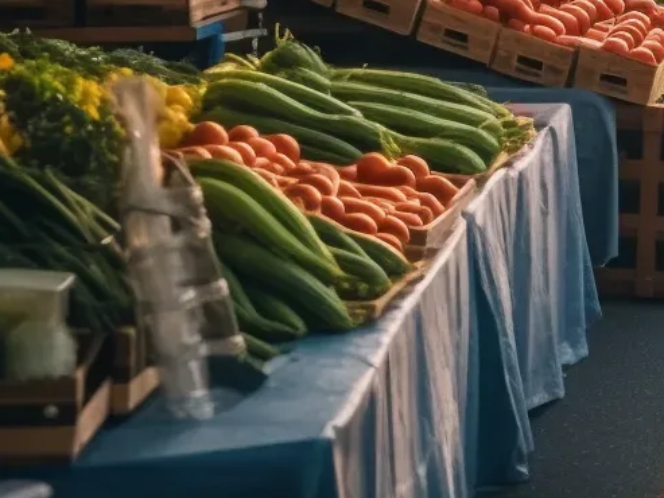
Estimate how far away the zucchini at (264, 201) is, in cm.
404.3
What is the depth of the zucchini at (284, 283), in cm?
374.4
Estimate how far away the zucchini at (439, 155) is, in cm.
528.1
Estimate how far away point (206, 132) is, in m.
4.633
